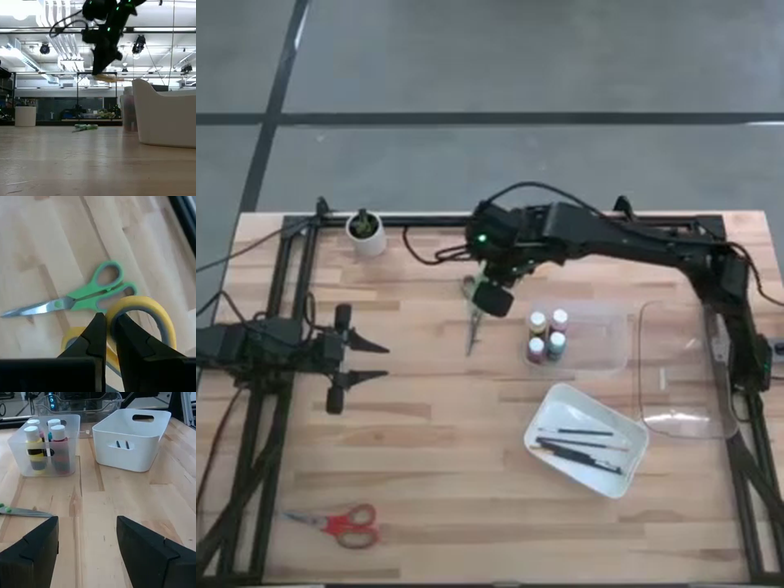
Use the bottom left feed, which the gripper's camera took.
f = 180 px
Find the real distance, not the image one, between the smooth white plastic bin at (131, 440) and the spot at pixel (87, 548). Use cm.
around 22.0 cm
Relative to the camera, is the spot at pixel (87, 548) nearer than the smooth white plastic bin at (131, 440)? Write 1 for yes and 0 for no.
1
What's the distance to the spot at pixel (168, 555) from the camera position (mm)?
around 65 mm
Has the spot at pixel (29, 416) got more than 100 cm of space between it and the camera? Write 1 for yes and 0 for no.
0
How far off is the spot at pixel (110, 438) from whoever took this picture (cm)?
around 36.6 cm
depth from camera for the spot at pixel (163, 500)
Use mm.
around 321 mm
